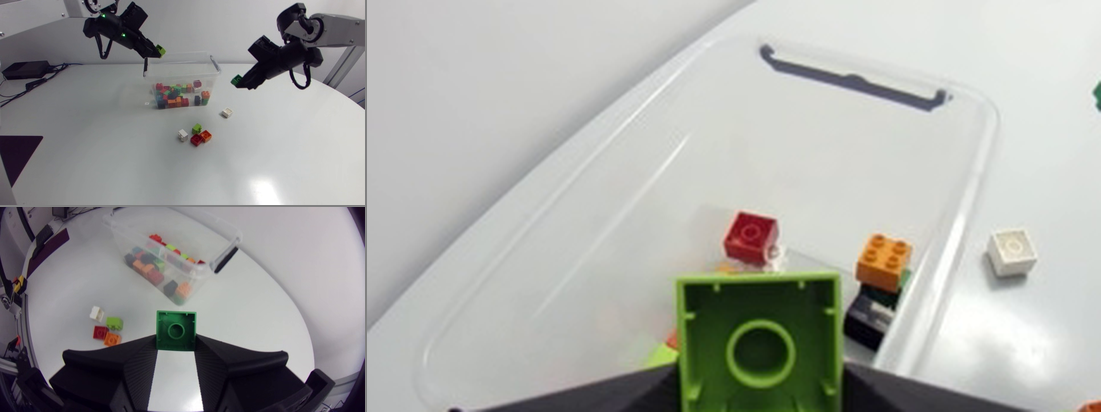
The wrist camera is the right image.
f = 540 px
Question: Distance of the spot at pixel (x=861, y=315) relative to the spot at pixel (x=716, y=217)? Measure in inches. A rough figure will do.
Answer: about 5 inches

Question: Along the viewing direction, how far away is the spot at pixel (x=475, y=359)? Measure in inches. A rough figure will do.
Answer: about 9 inches

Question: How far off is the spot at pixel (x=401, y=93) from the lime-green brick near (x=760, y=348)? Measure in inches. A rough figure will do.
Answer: about 17 inches

